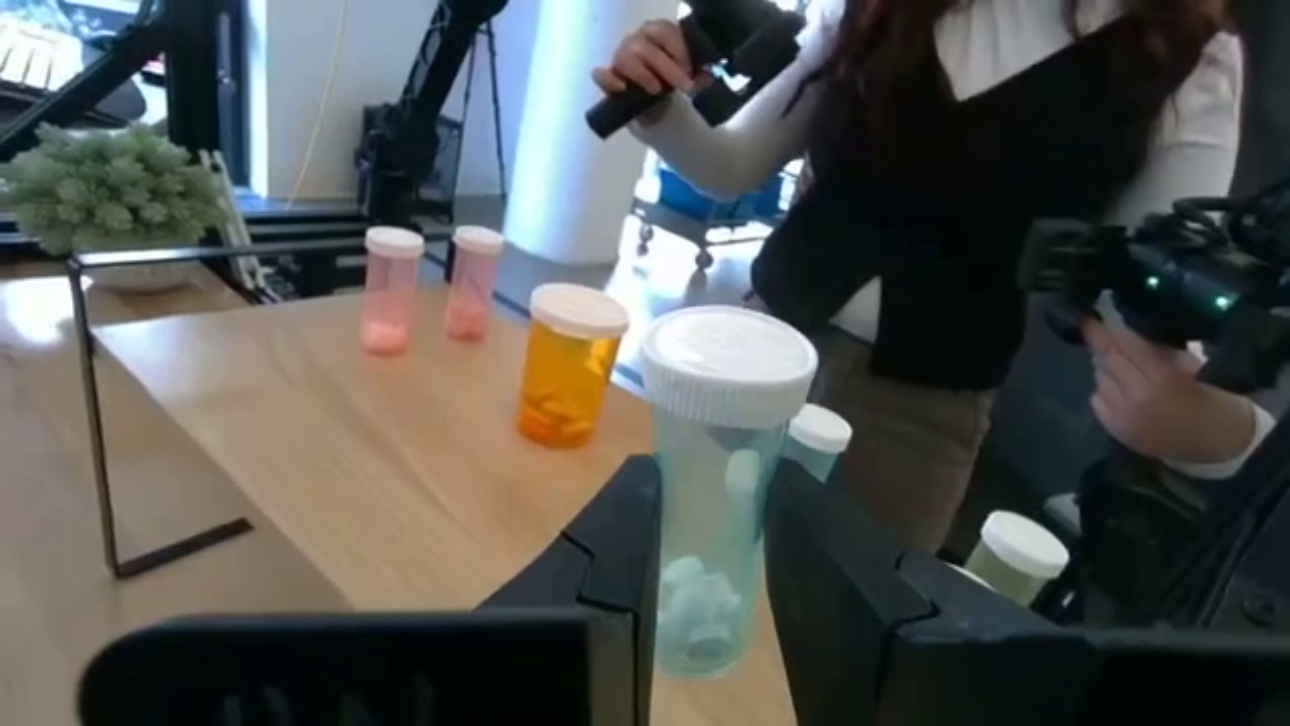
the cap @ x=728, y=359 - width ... 1.0 inches
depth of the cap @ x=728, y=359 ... 3.7 inches
